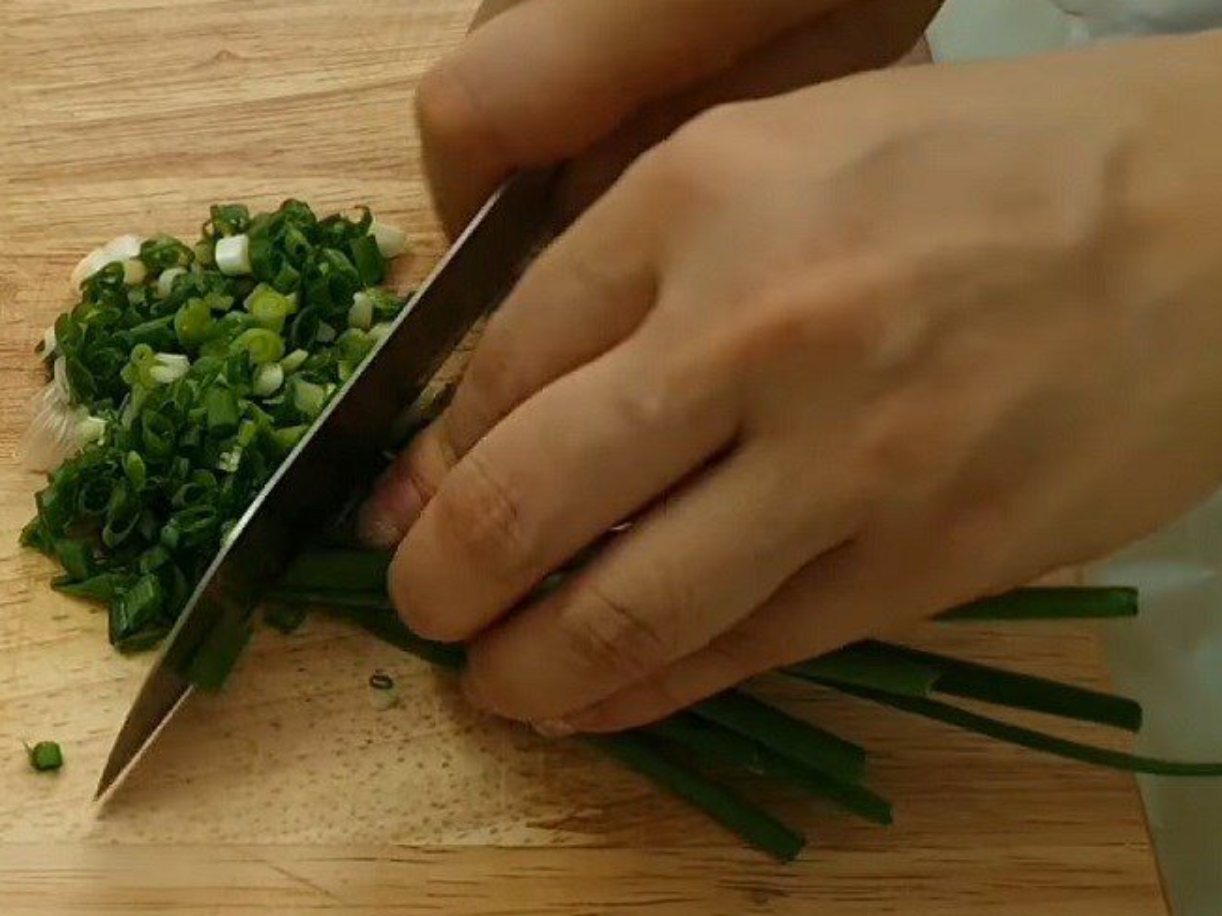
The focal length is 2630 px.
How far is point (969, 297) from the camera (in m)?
0.395
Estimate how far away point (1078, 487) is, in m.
0.409
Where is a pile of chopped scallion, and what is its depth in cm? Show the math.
Pixel: (196, 393)
Edges: (64, 592), (312, 213)
Size in the image = sqrt((312 - 64)**2 + (592 - 213)**2) = 453 px
Actual size ~ 8.6 cm
Depth = focal length * actual size / size in the image = 2630 * 8.6 / 453 = 49.9 cm
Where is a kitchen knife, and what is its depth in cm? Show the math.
Pixel: (338, 451)
Edges: (96, 794), (547, 169)
Size in the image = sqrt((547 - 96)**2 + (794 - 169)**2) = 771 px
Actual size ~ 13.8 cm
Depth = focal length * actual size / size in the image = 2630 * 13.8 / 771 = 47.1 cm
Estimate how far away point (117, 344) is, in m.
0.500
